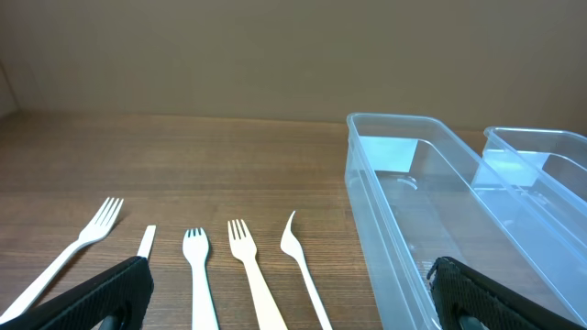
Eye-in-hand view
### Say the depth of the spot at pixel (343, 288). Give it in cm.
28.8 cm

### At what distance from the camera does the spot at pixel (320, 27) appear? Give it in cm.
53.0 cm

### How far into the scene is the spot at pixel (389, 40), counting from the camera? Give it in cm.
54.1 cm

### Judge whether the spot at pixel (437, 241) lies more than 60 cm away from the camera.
no

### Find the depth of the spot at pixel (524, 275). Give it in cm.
31.1 cm

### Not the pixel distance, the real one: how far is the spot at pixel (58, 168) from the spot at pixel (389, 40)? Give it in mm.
580 mm

